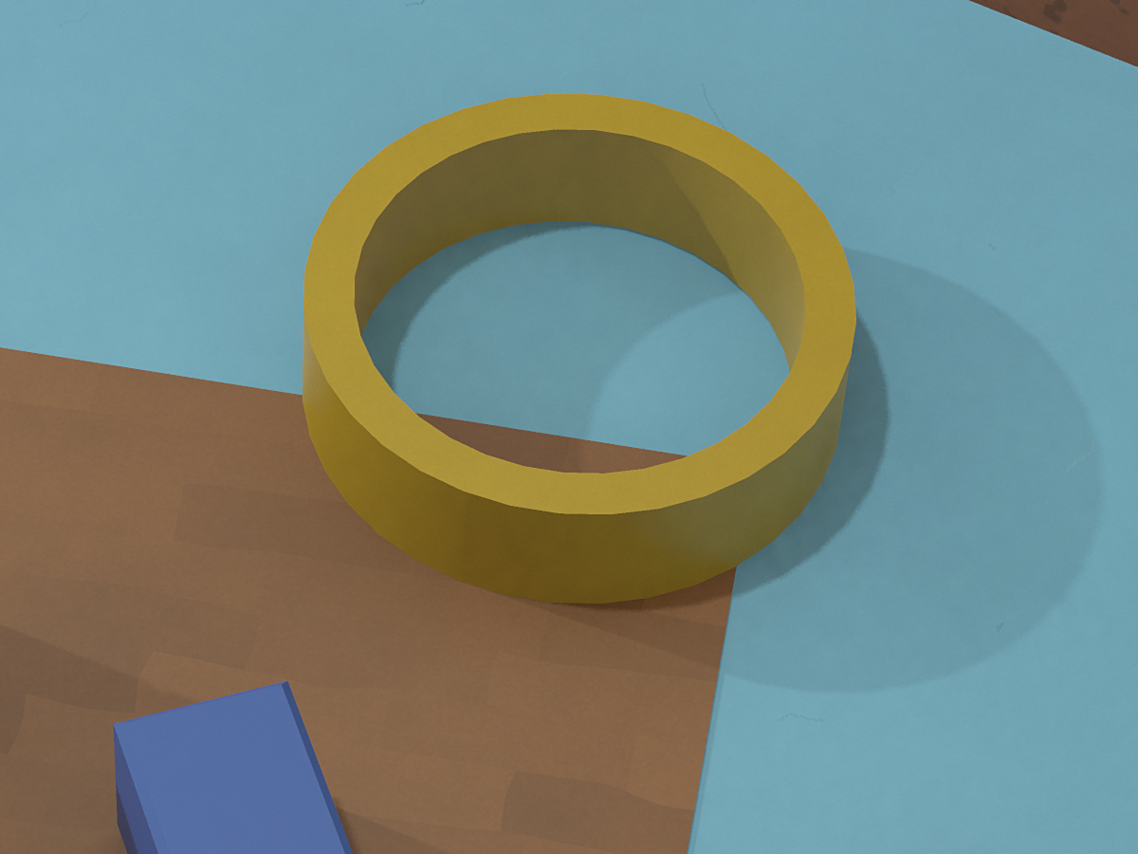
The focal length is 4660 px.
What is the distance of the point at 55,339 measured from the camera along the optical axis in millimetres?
802

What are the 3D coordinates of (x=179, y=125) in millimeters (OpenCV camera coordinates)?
(-70, -54, 835)

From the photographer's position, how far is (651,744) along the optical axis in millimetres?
754

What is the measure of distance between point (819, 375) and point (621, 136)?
0.062 metres

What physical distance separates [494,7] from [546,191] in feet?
0.179

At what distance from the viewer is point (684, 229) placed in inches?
32.20

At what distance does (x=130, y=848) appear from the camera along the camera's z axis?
729mm

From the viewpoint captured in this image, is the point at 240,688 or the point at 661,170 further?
the point at 661,170

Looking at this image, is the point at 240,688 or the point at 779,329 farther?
the point at 779,329

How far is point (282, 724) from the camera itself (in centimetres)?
71.6

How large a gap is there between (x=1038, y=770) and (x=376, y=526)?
0.117m

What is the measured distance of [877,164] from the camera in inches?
32.98

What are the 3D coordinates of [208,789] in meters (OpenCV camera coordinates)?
(-0.055, 0.055, 0.707)

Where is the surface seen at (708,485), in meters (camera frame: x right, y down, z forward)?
(0.023, 0.009, 0.758)

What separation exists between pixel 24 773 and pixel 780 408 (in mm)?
137

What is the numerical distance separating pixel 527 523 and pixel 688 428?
0.052m

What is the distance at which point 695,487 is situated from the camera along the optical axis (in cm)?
75.7

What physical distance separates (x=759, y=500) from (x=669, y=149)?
0.072m

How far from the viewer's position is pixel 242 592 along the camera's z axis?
0.769m

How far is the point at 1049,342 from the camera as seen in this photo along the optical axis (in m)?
0.814
